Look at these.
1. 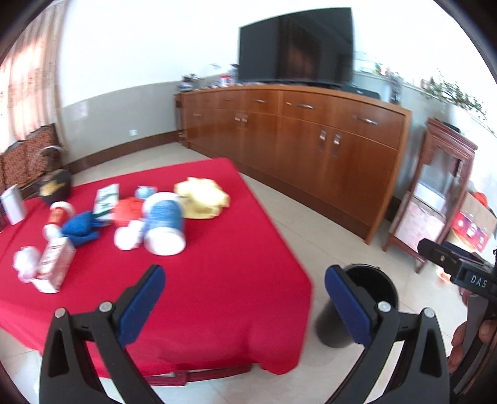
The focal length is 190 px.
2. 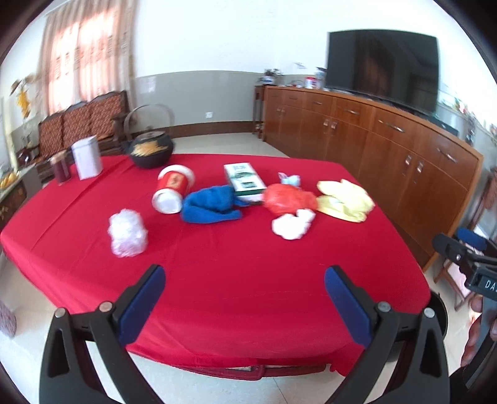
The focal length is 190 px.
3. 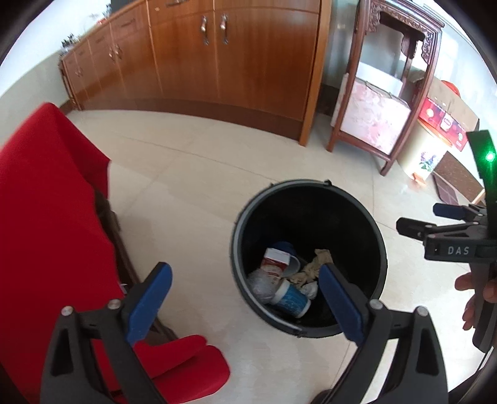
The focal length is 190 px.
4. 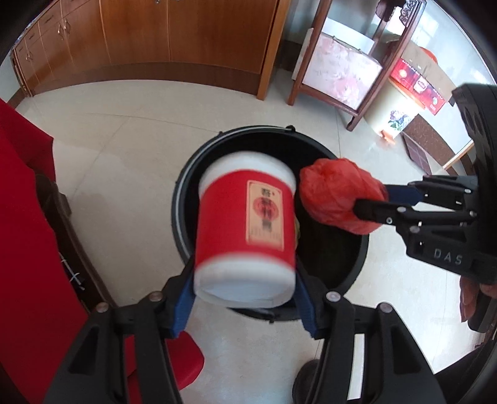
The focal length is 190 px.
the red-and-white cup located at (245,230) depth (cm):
8
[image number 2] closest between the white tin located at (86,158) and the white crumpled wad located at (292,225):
white crumpled wad
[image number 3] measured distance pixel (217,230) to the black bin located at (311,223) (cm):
27
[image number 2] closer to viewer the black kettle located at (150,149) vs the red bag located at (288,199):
red bag
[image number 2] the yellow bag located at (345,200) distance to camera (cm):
34
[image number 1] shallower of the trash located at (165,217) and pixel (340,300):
pixel (340,300)
